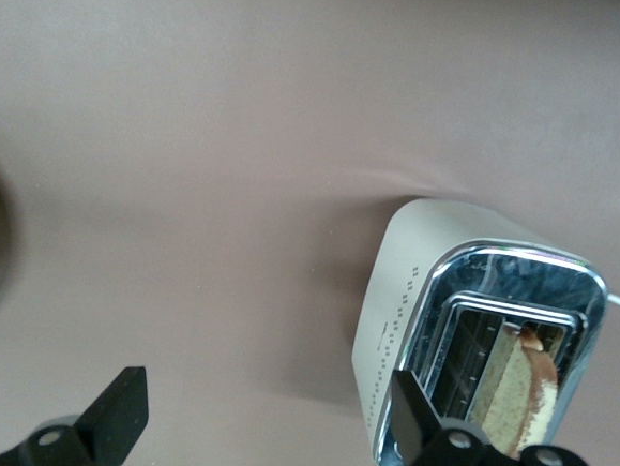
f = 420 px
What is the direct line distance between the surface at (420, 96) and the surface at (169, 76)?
27.4 cm

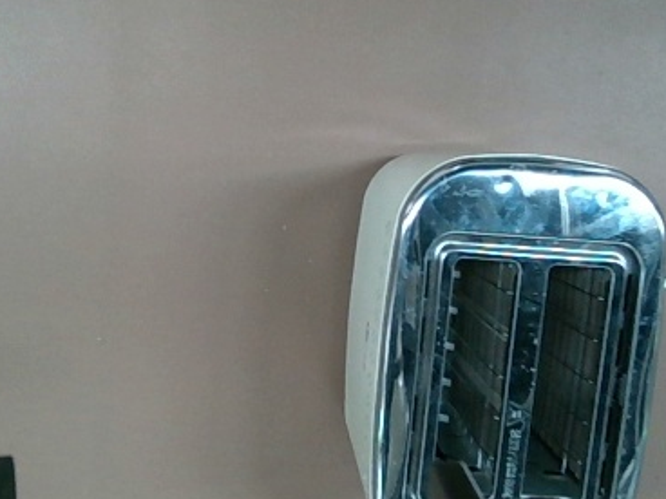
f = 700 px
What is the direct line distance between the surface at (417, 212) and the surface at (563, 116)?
24.4 cm

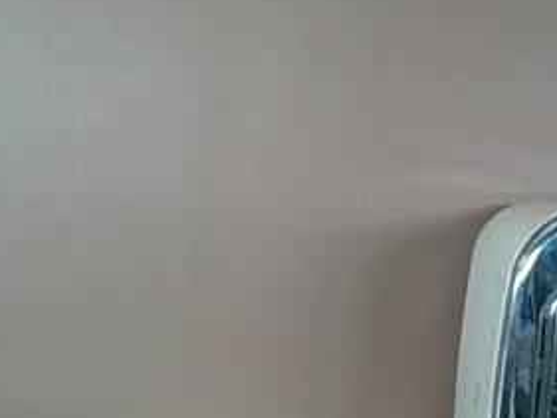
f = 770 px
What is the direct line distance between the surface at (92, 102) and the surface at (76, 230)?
9.3 cm

